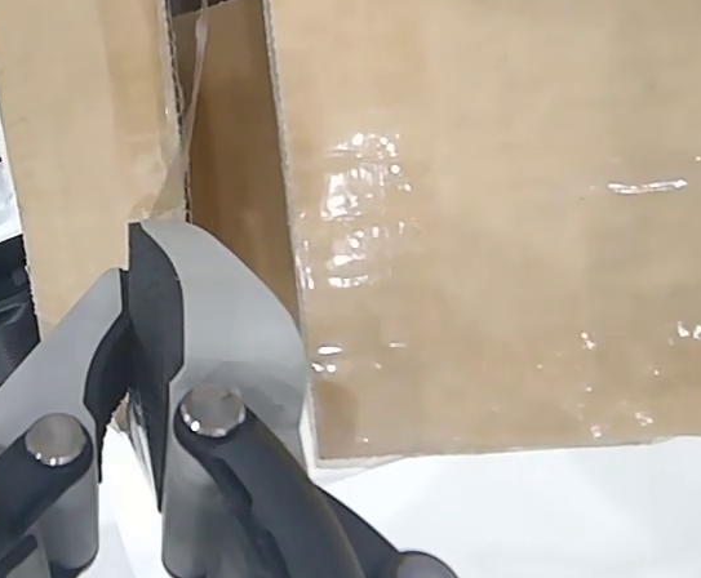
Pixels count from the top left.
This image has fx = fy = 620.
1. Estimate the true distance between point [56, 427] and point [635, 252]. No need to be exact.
5 in.
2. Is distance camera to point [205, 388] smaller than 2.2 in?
No.
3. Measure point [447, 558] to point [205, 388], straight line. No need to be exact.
14 in.
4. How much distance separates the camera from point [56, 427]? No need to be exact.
3 in.
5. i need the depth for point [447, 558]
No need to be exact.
15 in.
